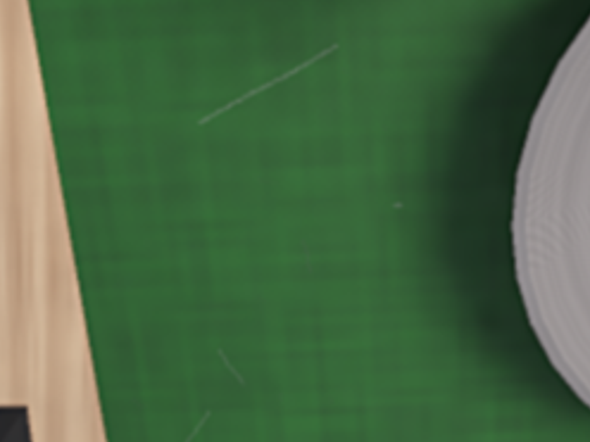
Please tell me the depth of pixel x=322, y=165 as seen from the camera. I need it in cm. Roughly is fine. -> It's 22cm away.
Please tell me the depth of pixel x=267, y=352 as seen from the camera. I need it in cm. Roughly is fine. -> It's 24cm away.
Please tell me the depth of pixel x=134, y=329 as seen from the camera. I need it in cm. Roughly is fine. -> It's 24cm away.
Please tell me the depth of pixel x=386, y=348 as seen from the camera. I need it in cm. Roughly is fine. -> It's 23cm away.
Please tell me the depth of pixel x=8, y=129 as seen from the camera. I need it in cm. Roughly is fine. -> It's 22cm away.
